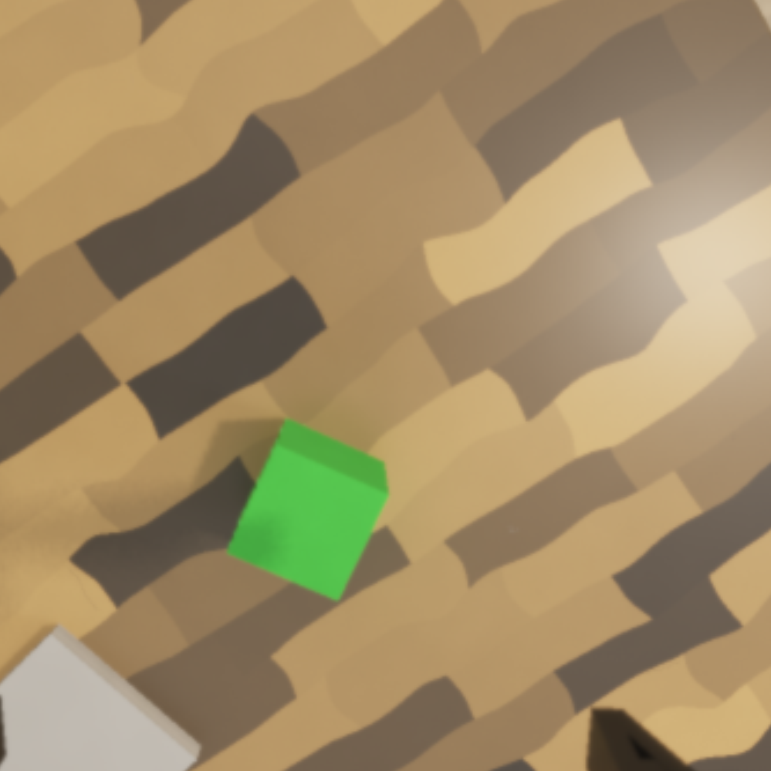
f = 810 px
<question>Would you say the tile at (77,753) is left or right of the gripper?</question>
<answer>Left</answer>
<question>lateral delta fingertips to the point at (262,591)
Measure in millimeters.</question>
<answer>Left by 22 mm</answer>
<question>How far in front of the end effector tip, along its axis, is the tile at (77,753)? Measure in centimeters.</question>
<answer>10.2 cm</answer>
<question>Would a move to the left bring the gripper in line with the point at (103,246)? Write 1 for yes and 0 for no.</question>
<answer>1</answer>
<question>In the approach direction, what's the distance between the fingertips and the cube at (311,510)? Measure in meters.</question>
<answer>0.085 m</answer>
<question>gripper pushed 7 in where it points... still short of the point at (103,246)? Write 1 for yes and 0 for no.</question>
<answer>0</answer>
